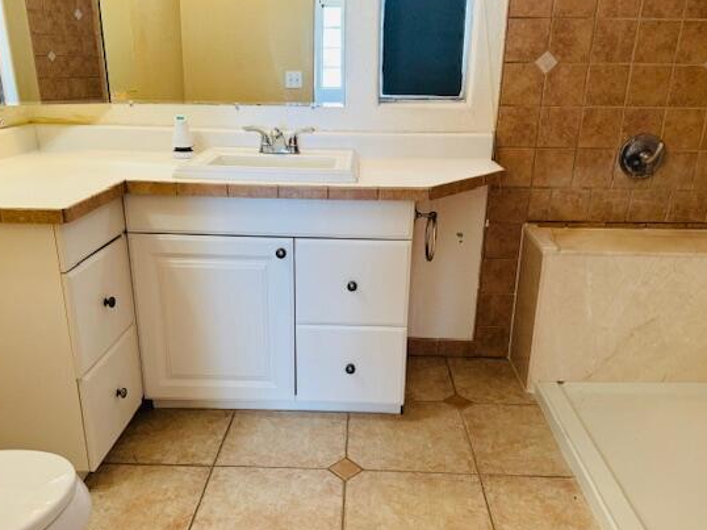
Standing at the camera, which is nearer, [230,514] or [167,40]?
[230,514]

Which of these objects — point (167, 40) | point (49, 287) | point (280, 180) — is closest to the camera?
point (49, 287)

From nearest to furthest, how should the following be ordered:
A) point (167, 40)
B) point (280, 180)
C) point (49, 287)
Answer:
point (49, 287) < point (280, 180) < point (167, 40)

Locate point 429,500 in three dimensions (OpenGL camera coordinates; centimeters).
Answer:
(21, -65, -167)

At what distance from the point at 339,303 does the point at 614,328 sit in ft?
3.26

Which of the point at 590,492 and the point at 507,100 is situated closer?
the point at 590,492

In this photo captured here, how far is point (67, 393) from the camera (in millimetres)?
1555

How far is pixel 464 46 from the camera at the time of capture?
2.20 metres

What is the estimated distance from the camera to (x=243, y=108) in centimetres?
219

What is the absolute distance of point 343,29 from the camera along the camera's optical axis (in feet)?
6.95

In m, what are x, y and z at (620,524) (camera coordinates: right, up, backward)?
(0.67, -0.65, -1.53)

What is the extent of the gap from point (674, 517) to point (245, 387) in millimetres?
1283

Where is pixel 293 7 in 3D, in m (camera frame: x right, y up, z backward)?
(-0.21, 0.88, -2.11)

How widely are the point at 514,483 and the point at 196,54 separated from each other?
1.74 metres

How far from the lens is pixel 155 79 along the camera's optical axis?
7.18 feet

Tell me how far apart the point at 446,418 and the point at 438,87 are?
3.88 feet

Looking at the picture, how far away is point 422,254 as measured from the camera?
236 cm

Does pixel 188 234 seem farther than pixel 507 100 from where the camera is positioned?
No

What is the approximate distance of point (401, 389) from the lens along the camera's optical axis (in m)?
1.99

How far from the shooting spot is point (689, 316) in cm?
213

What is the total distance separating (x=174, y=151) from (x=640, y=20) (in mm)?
1648

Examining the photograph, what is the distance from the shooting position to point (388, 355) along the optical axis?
1.94 metres

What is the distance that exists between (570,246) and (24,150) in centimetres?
195
